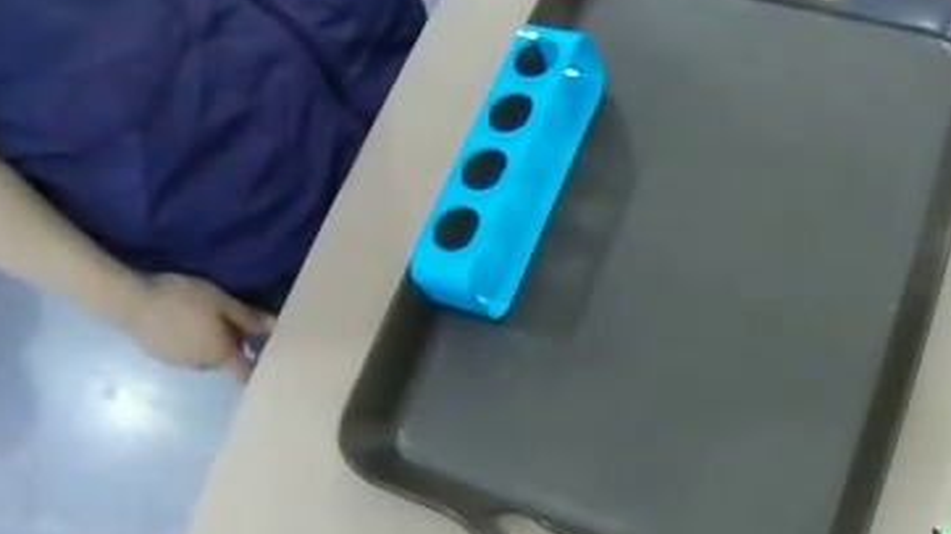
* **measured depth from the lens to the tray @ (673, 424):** 50cm
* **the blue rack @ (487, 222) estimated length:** 17cm
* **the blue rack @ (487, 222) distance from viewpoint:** 51cm
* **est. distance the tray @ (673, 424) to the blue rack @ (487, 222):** 15cm
